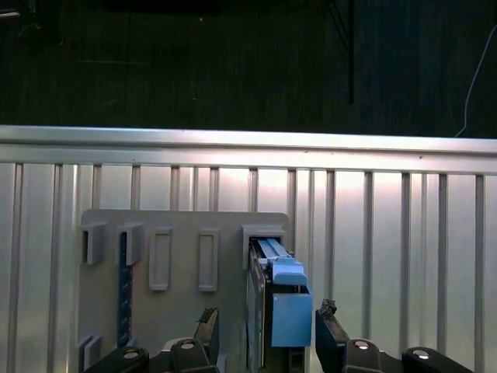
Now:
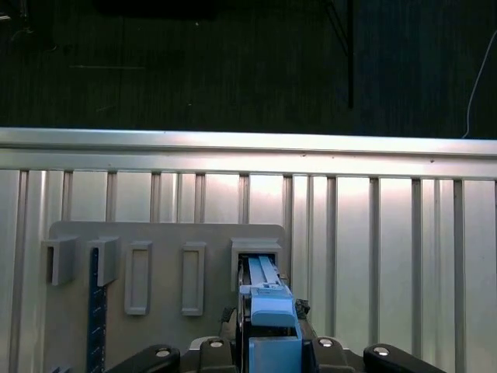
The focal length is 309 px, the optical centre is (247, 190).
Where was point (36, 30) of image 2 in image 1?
[44, 25]
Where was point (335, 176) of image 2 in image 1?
[334, 170]
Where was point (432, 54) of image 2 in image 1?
[432, 50]
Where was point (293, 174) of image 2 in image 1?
[296, 168]
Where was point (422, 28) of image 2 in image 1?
[422, 24]
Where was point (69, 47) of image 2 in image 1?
[76, 41]
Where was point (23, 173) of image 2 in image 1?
[57, 167]
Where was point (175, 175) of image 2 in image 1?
[192, 169]
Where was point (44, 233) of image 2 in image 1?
[77, 219]
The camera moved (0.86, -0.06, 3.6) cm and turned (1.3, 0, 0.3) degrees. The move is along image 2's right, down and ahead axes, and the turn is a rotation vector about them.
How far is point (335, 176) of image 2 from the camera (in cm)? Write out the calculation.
Match in image 1: (334, 170)
Lens distortion: small
Without the rotation = (334, 170) rotated by (-1.3, 0, -0.3) degrees = (334, 177)
Shift in x = 334 − 335 = -1 px, too small to triangulate
Depth ≈ 28.2 cm
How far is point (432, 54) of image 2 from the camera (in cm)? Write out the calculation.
Match in image 1: (432, 50)
Lens distortion: small
Without the rotation = (432, 50) rotated by (-1.3, 0, -0.3) degrees = (429, 57)
Shift in x = 429 − 432 = -3 px, too small to triangulate
Depth ≈ 113.3 cm
